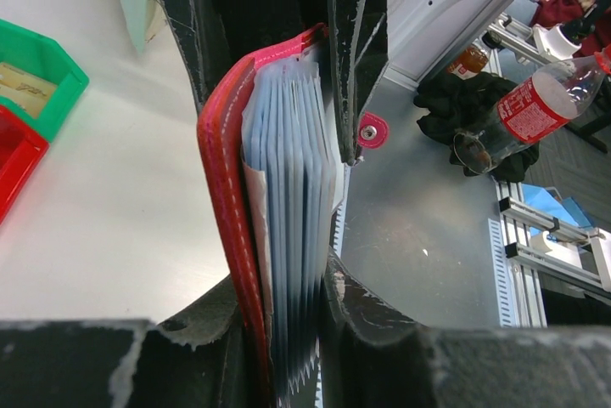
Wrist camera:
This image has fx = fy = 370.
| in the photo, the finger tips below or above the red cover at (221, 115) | Below |
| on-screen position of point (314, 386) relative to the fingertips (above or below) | Below |
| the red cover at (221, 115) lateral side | Left |
